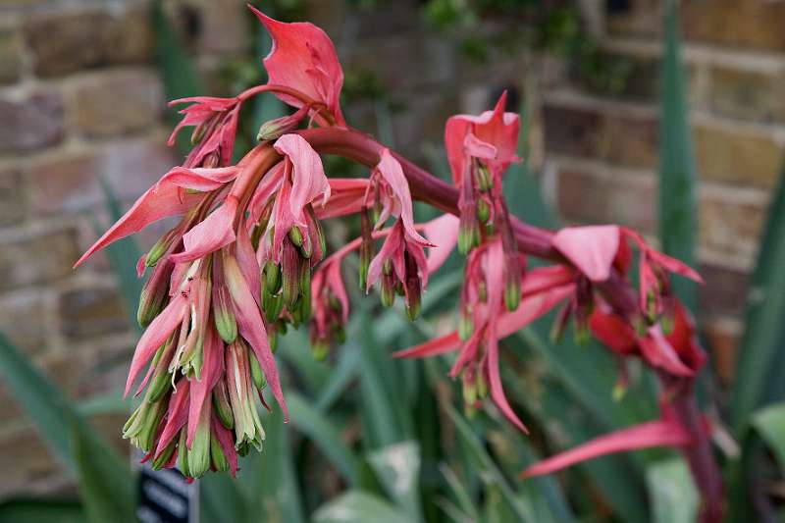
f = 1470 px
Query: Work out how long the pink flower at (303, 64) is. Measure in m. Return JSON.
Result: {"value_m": 0.068}
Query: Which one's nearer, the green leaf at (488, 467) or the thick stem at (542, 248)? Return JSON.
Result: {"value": "thick stem"}
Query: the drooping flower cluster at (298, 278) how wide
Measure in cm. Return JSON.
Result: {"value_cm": 26.6}
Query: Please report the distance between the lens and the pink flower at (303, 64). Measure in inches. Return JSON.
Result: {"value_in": 26.3}
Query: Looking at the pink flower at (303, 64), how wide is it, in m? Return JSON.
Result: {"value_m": 0.033}
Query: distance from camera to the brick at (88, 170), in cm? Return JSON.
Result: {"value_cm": 152.9}
